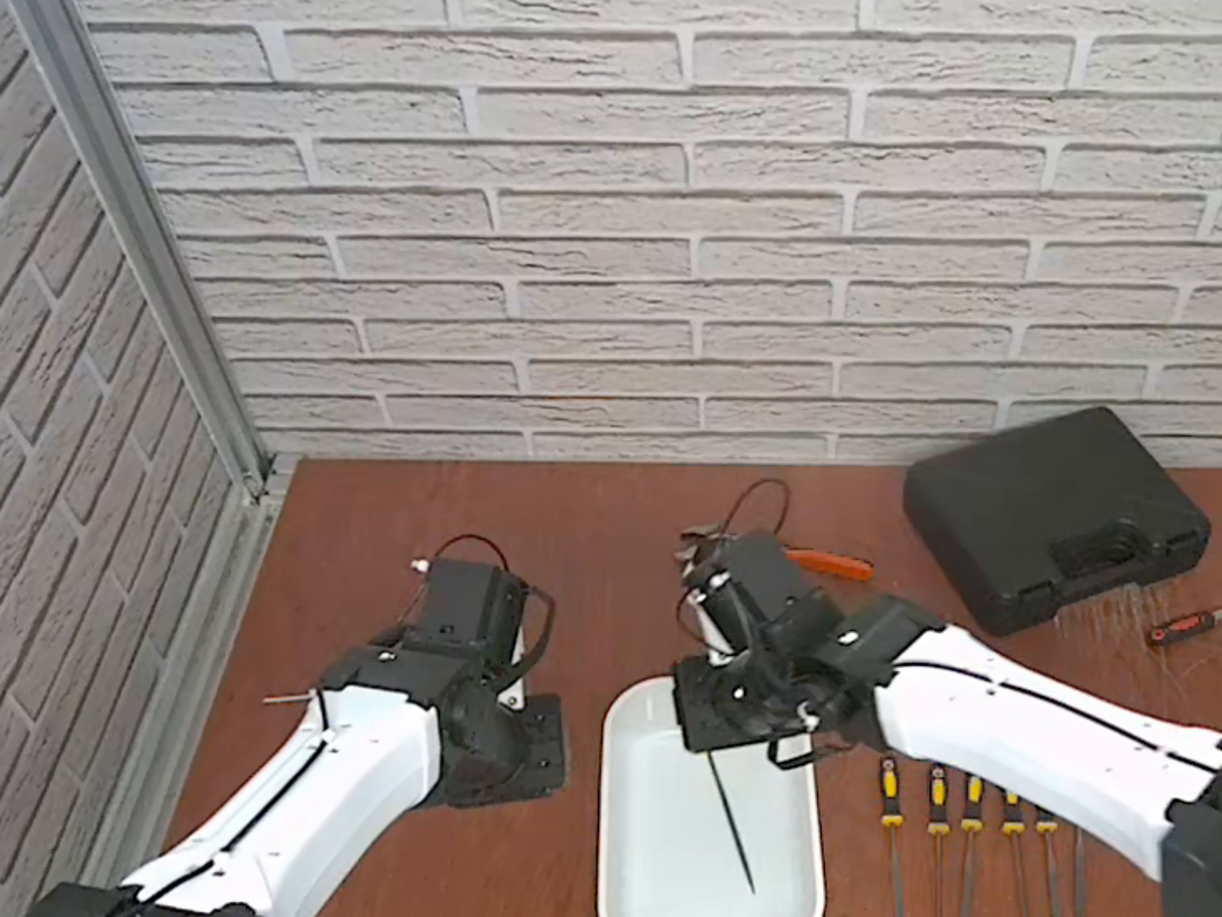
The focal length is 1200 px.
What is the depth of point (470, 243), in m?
1.070
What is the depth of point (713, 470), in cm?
123.4
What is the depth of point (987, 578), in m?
1.083
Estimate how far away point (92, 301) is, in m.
0.986
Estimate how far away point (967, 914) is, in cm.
92.8
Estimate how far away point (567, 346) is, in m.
1.161
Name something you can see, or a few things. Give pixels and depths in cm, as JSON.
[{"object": "yellow black file seven", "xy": [890, 779], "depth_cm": 99.3}, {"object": "yellow black file six", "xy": [938, 808], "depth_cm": 98.3}, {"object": "red handled ratchet wrench", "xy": [1186, 627], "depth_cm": 109.8}, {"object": "black plastic tool case", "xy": [1028, 522], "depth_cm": 112.7}]
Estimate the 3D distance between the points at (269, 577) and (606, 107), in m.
0.538
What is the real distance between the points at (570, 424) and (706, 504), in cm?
16.4
